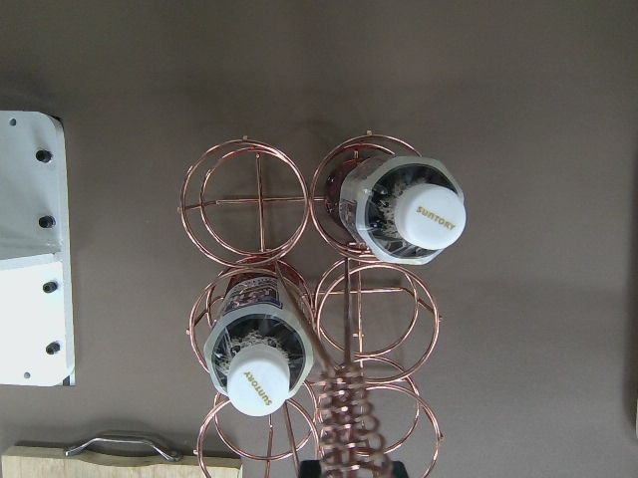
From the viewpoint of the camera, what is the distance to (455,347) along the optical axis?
44.4cm

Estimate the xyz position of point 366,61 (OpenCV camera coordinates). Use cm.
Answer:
(4.2, -16.1, 41.3)

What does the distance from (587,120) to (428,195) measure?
28.9cm

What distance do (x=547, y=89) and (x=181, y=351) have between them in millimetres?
417

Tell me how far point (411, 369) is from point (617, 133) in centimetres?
28.4

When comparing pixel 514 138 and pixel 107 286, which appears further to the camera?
pixel 107 286

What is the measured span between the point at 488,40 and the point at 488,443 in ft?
1.245

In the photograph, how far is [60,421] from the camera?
18.28 inches

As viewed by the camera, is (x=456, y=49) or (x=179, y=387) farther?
(x=179, y=387)

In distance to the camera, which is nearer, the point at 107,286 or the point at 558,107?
the point at 558,107

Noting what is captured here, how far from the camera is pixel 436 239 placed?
0.217 meters

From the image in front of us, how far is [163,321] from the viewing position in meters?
0.448

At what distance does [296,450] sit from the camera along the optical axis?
0.458 metres

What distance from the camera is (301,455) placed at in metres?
0.461

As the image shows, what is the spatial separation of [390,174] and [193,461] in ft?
1.191

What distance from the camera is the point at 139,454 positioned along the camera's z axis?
46.3 centimetres

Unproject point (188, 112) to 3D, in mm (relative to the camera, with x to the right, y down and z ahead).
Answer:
(-119, -118, 423)

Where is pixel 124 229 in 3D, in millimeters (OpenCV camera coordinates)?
(-185, -12, 438)

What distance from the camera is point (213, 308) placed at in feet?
1.453

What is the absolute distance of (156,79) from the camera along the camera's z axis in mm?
420

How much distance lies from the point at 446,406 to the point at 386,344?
0.086m
